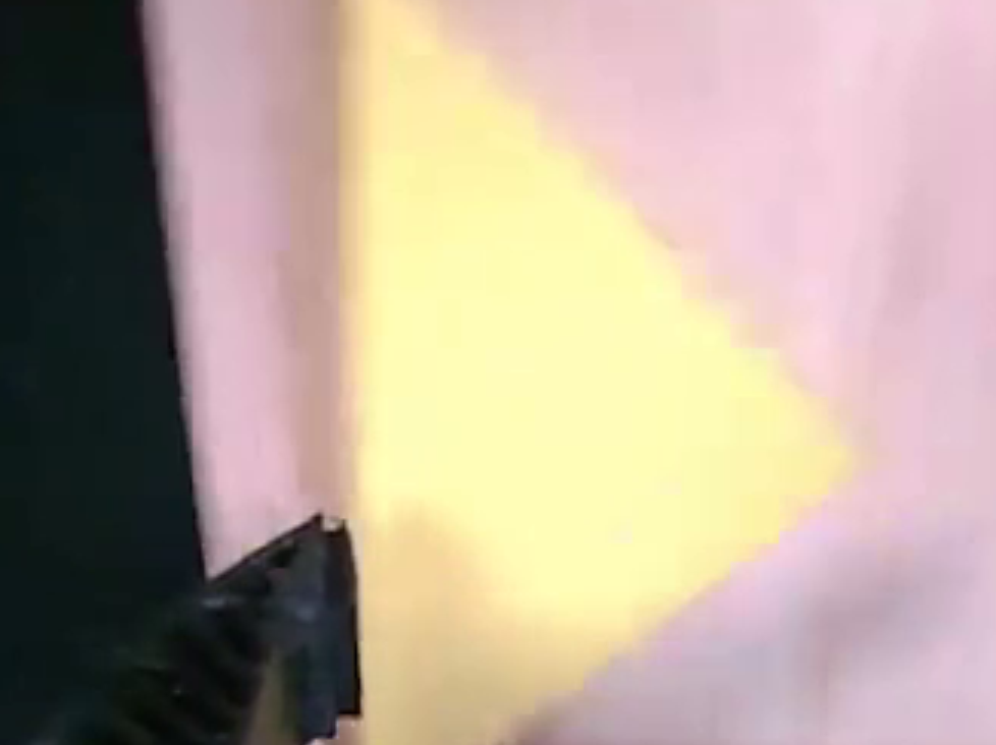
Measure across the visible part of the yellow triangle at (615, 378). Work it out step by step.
Physical span ≈ 4.5 cm
Edges: (342, 386), (791, 373)
Span in pixels = √((791 - 342)² + (386 - 373)²) = 449 px
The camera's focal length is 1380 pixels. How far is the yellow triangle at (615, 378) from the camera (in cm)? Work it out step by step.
Depth = focal length · physical span / span in pixels = 1380 · 4.5 / 449 = 13.8 cm
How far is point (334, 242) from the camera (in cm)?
13.3
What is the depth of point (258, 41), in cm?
12.5
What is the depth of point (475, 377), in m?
0.134
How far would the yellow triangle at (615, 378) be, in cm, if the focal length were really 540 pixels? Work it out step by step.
Depth = focal length · physical span / span in pixels = 540 · 4.5 / 449 = 5.4 cm
